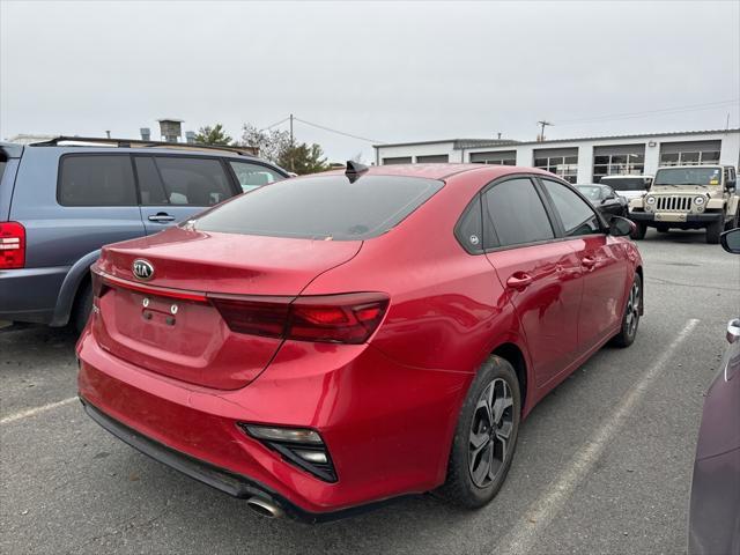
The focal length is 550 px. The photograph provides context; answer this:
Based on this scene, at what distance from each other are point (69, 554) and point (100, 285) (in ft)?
3.74

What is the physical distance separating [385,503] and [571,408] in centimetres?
201

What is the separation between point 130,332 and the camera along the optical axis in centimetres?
234

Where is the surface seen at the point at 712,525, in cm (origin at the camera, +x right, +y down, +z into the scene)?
(85, 62, 137)

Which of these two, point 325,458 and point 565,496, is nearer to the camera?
point 325,458

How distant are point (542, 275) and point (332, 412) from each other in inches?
62.6

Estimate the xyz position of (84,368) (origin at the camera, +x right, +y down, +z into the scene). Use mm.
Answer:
(-1308, 416, 2518)

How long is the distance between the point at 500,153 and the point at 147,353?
42447mm

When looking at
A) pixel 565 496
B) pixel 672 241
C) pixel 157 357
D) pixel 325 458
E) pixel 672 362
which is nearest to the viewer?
pixel 325 458

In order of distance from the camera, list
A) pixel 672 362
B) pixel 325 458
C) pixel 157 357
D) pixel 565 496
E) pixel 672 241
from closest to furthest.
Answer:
1. pixel 325 458
2. pixel 157 357
3. pixel 565 496
4. pixel 672 362
5. pixel 672 241

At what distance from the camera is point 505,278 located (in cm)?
260

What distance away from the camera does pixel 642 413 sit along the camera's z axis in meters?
3.51

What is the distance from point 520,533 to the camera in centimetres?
235

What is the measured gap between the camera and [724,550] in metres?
1.30

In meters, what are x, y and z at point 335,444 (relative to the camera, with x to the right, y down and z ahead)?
(-0.11, 0.56, 1.83)

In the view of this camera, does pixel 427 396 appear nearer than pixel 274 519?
Yes

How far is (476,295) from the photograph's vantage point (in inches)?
93.0

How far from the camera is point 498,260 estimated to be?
2.64 m

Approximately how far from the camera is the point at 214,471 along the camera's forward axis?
197 cm

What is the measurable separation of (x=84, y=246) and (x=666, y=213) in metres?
13.6

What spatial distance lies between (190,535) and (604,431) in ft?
7.73

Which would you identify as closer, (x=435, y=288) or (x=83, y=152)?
(x=435, y=288)

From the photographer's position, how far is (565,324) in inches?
127
